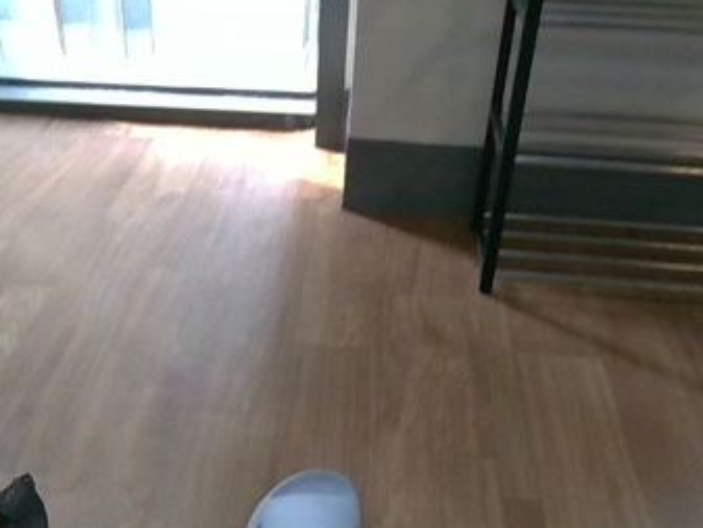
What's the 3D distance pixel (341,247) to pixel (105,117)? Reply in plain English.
The distance from pixel (341,247) to pixel (105,117) is 68.5 centimetres.

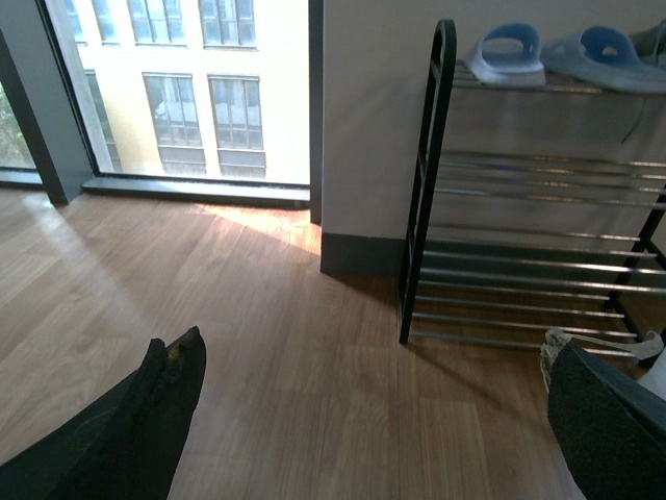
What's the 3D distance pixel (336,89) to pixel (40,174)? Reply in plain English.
The distance from pixel (336,89) to pixel (40,174) is 106.6 centimetres.

